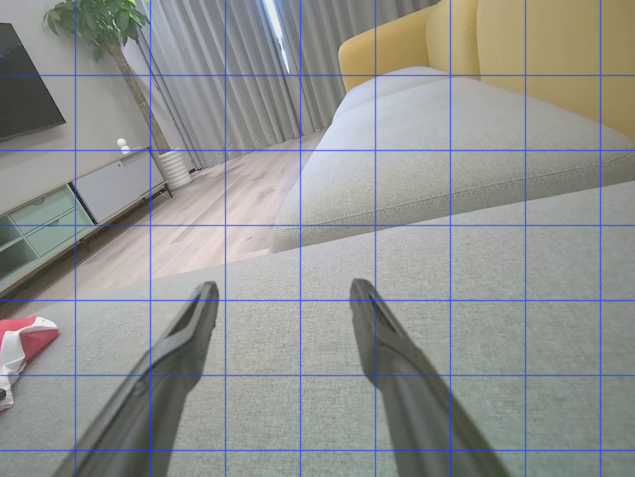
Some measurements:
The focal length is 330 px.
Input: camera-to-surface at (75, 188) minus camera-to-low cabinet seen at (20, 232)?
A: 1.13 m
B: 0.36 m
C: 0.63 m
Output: B
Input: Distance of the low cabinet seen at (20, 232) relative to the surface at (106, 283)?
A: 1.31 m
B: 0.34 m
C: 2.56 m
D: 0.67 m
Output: D
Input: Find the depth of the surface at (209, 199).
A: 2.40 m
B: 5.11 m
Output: A
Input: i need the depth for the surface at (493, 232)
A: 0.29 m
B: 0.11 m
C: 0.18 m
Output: A
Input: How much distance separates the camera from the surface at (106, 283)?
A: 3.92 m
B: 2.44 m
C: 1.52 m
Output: C
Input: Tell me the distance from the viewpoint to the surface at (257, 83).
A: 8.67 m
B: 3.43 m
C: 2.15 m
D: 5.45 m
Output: B
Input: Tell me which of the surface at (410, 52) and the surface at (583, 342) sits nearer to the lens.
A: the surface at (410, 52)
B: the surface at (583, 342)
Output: B
